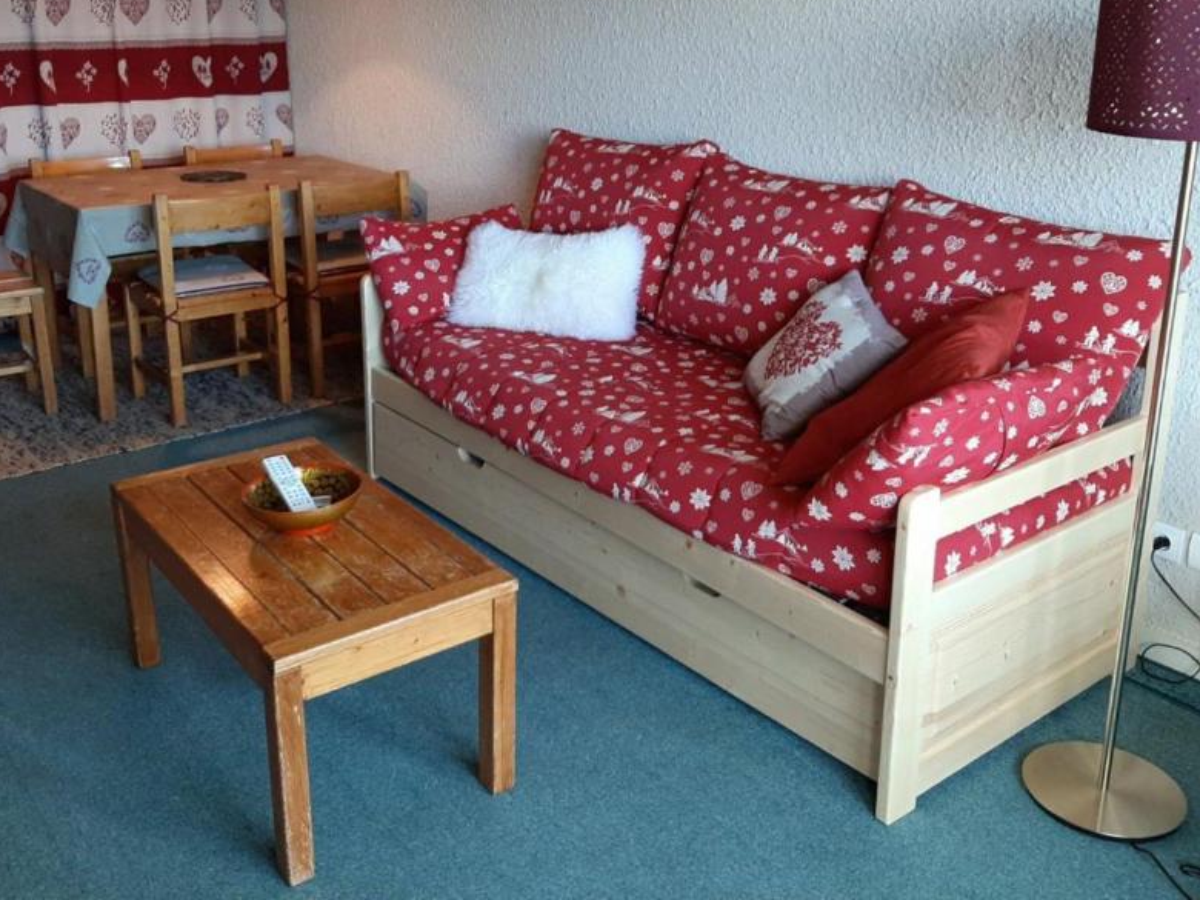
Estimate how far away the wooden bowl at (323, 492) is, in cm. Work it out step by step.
Opposite edges: (243, 499), (362, 484)
True size ≈ 21.2 cm
Size in the image = √((362 − 243)² + (499 − 484)²) = 120 px
Focal length ≈ 1230 px
Distance from the camera = focal length × true size ÷ size in the image = 1230 × 21.2 ÷ 120 = 217.3 cm
